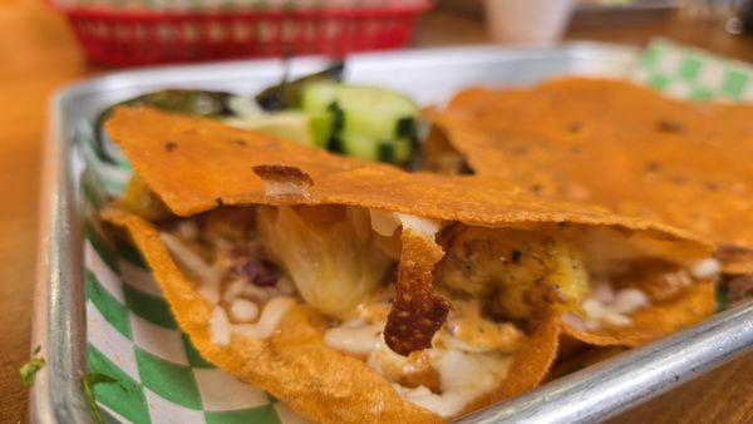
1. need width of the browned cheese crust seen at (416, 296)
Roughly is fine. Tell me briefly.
Maybe 12 millimeters.
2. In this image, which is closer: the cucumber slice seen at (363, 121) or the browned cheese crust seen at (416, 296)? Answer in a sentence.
The browned cheese crust is nearer.
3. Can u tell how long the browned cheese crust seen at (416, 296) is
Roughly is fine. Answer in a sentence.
It's 27 millimeters long.
